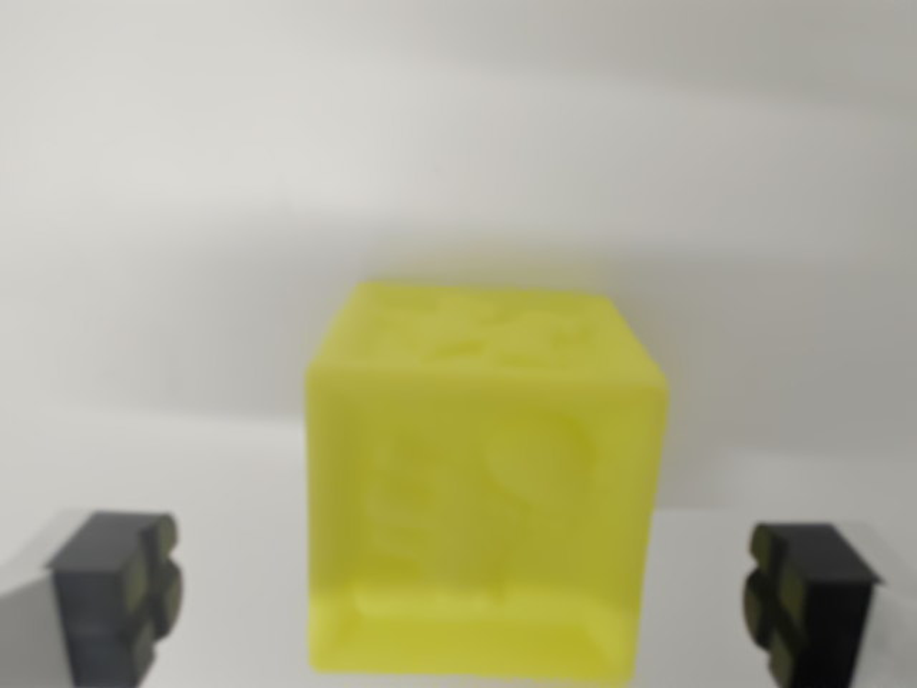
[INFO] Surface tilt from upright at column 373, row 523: 85 deg
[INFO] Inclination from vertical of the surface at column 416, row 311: 3 deg
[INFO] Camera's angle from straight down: 16 deg
